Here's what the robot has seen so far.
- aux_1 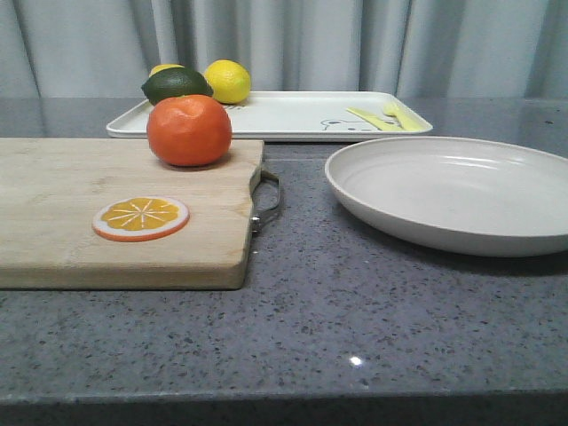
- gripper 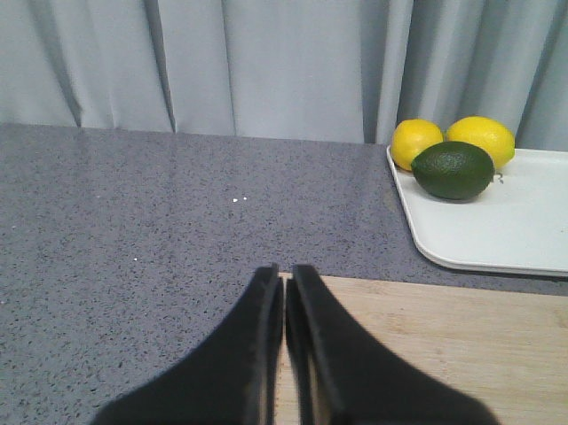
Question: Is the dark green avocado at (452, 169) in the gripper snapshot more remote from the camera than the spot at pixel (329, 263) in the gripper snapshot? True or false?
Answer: true

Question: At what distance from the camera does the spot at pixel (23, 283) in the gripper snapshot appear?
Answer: 36.6 cm

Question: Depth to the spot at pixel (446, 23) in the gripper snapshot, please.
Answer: 58.0 cm

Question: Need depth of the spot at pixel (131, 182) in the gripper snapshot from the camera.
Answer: 51.6 cm

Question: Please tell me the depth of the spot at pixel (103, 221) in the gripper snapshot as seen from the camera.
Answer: 44.6 cm

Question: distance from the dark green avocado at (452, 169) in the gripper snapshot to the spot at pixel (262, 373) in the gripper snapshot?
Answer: 43.8 cm

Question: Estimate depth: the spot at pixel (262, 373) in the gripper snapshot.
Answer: 7.0 cm

